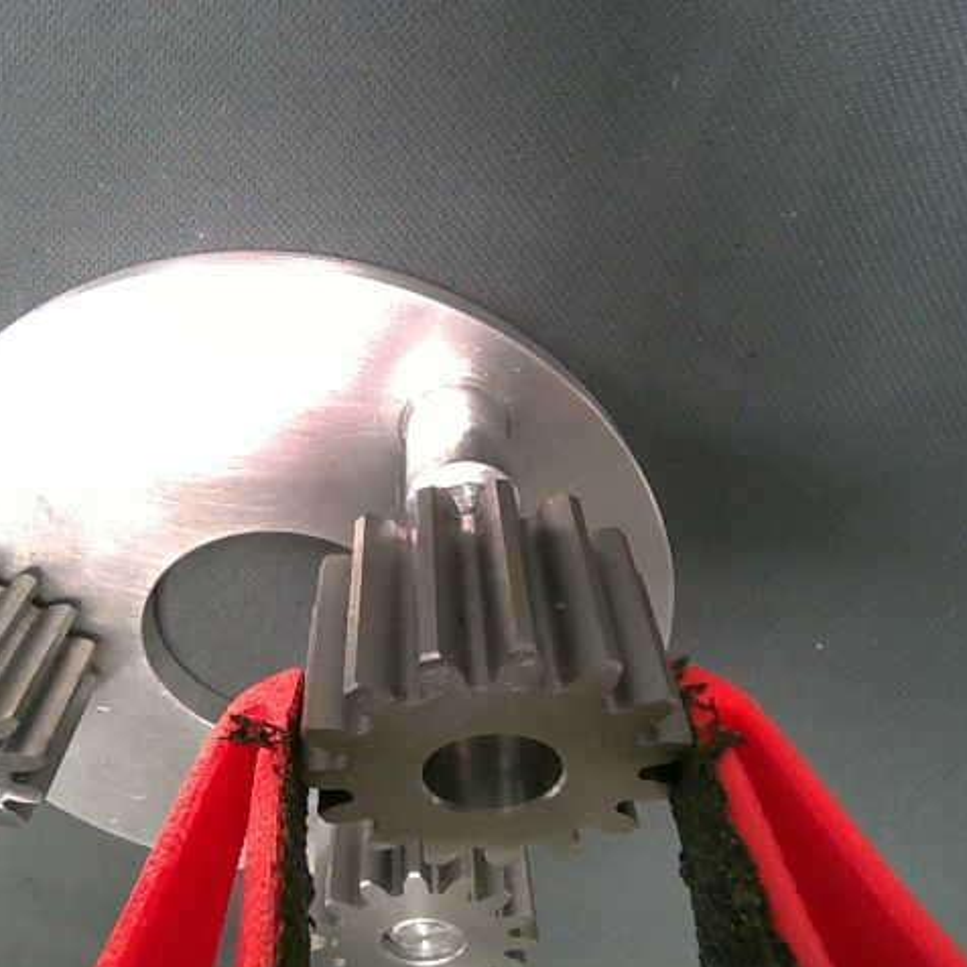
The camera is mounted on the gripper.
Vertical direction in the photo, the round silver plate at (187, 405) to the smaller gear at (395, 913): down.
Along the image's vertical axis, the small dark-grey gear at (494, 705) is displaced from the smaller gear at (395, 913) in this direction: up.
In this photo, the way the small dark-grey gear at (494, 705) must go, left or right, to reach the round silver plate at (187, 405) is left.
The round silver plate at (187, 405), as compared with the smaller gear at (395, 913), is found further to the left in the image.
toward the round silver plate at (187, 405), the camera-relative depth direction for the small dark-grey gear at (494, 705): farther
